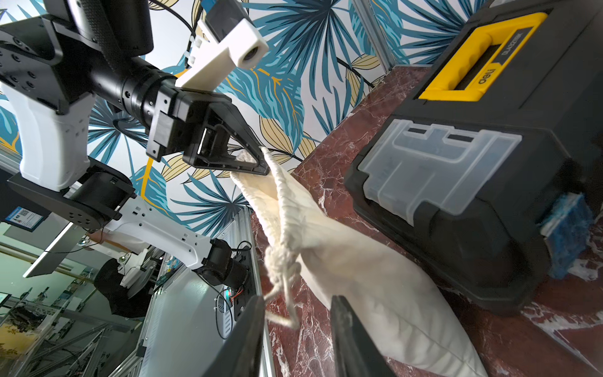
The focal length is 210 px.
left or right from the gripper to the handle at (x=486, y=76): Right
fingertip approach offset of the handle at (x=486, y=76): 0.195 m
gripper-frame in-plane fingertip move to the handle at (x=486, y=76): Right 0.206 m, then up 0.084 m
